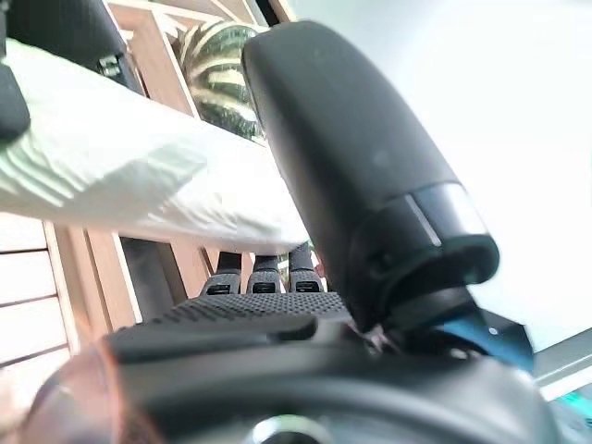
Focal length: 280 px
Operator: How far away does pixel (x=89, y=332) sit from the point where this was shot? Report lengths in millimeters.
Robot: 374 mm
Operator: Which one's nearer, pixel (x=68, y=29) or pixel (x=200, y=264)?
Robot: pixel (x=68, y=29)
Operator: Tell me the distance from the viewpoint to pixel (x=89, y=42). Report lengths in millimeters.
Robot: 168 mm
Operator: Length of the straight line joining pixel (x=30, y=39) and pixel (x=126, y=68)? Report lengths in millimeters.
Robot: 49 mm
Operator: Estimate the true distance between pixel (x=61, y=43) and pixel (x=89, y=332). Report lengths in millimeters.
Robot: 360 mm
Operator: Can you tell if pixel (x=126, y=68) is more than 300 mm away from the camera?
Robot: no
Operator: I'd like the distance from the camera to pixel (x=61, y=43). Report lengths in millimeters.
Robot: 163 mm
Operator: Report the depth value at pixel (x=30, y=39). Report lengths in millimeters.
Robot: 158 mm
